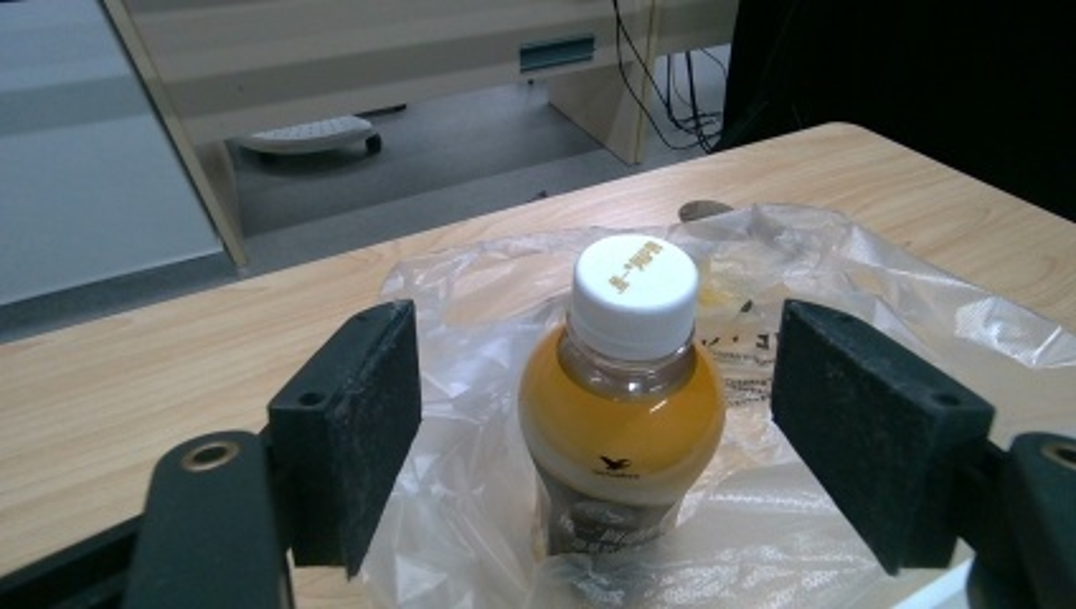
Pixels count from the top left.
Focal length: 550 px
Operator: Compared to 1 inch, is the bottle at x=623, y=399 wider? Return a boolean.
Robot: true
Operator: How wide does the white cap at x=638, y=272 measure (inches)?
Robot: around 1 inch
